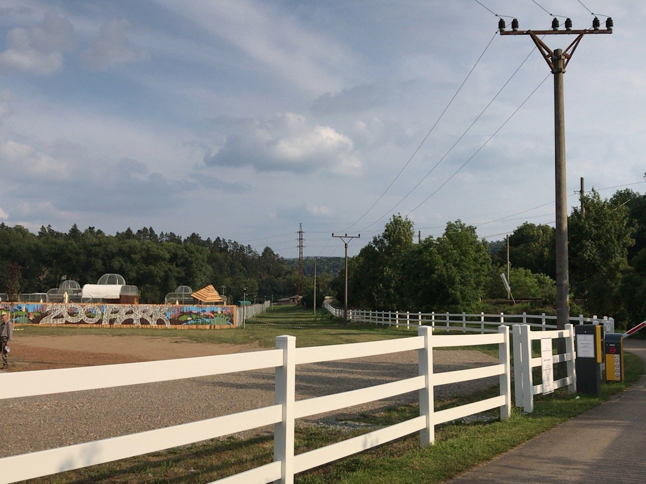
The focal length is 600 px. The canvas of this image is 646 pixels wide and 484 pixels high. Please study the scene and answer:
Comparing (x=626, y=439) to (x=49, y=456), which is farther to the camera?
(x=626, y=439)

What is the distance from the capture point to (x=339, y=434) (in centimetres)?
852

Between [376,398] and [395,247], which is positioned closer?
[376,398]

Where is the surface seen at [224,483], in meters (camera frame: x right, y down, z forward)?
(-0.68, 1.67, 4.12)

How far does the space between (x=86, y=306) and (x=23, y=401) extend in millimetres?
40383

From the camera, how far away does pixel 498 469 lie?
597 cm

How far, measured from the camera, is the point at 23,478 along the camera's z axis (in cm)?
313

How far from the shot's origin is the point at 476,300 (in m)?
49.0

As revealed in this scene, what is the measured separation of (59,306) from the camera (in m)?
50.3

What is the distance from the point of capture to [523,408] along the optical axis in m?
9.17

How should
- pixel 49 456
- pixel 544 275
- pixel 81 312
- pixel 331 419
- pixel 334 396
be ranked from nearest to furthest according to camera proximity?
pixel 49 456 < pixel 334 396 < pixel 331 419 < pixel 81 312 < pixel 544 275

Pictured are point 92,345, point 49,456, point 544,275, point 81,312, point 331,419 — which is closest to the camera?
point 49,456

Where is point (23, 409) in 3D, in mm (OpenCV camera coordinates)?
(-5651, 3160, 11278)

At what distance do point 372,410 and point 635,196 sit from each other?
69268 millimetres

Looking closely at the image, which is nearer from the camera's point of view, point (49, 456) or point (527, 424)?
point (49, 456)

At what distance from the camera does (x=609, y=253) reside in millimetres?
44542

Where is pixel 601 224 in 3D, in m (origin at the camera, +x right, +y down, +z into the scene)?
(20.83, -1.32, 44.73)

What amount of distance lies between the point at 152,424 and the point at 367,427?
3.26 meters

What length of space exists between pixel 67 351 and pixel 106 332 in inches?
695

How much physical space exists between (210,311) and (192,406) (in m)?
41.2

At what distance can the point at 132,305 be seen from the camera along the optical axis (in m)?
50.8

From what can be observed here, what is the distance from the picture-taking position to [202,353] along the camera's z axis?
2498cm

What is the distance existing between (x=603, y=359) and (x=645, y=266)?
26.0m
